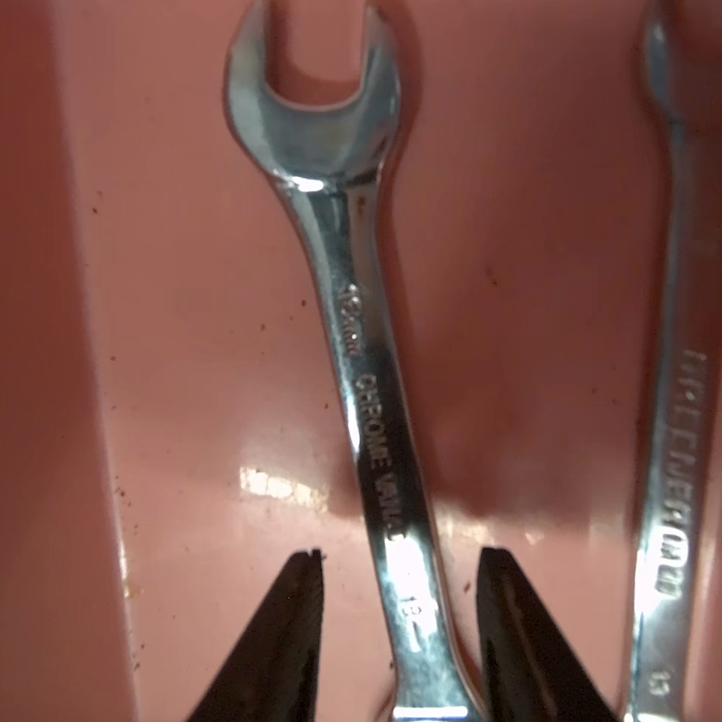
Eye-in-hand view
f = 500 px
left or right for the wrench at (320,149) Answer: Left
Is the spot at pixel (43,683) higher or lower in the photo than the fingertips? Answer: Lower
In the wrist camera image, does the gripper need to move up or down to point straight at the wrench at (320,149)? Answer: Up
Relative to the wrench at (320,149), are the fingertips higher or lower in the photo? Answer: Lower
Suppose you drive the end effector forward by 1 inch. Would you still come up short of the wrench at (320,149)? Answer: Yes
